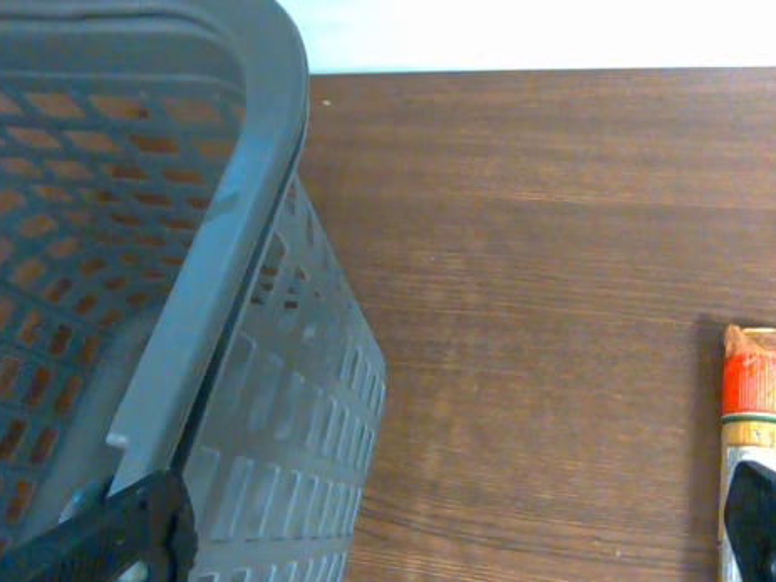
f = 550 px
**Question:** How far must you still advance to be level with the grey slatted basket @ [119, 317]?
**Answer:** about 30.3 centimeters

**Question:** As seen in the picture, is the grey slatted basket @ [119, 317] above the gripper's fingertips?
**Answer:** yes

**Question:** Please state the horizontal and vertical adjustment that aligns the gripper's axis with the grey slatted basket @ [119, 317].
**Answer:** left by 26.8 centimeters / down by 12.4 centimeters

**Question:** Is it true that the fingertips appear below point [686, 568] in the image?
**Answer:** no

